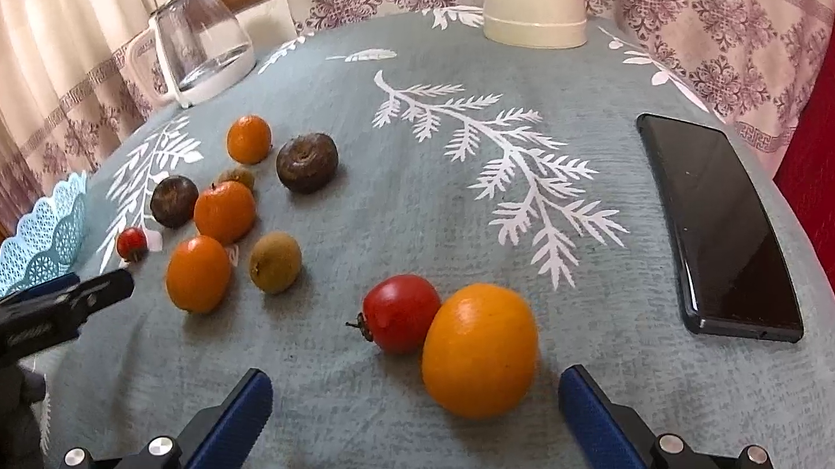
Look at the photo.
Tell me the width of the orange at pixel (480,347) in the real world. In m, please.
0.035 m.
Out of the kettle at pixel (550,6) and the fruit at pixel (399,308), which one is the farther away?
The kettle.
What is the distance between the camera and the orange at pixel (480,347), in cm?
9.7 cm.
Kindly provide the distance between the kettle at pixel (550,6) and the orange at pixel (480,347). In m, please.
0.363 m.
